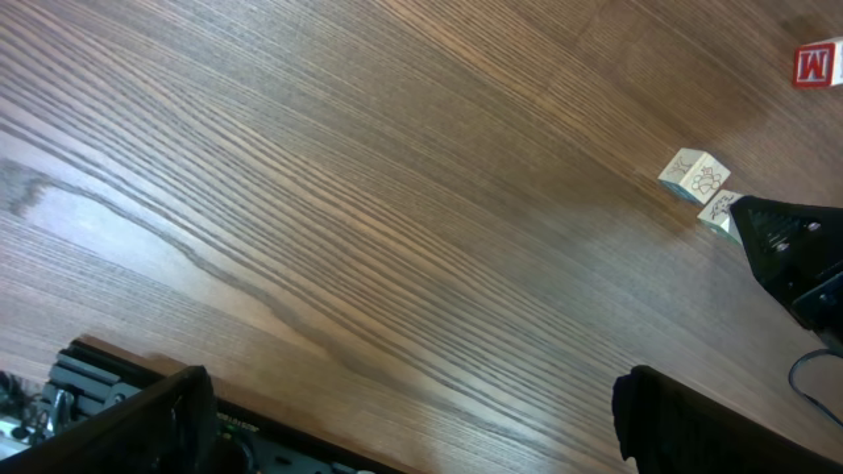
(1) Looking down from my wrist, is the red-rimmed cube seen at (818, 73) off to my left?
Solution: no
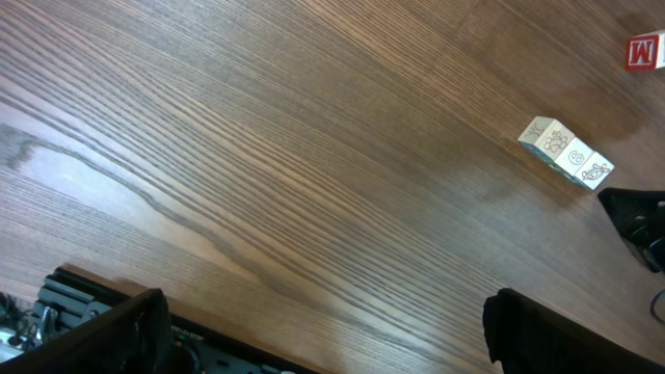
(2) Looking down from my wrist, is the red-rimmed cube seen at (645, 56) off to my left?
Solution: no
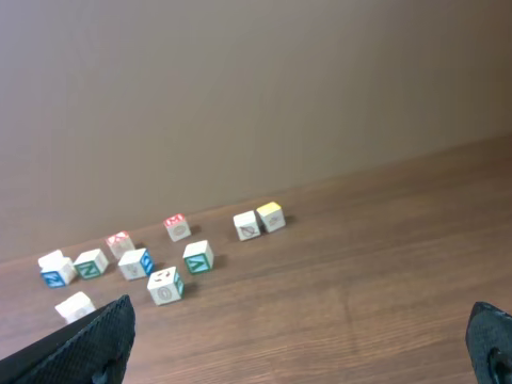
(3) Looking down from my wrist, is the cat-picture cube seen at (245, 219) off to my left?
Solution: yes
